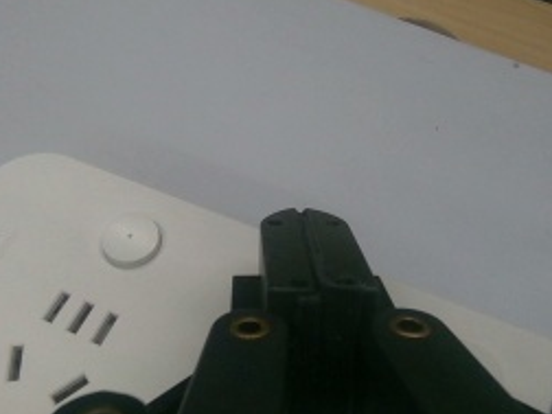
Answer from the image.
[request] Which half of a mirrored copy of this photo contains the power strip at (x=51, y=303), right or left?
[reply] right
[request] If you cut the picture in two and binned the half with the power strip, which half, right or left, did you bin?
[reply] left
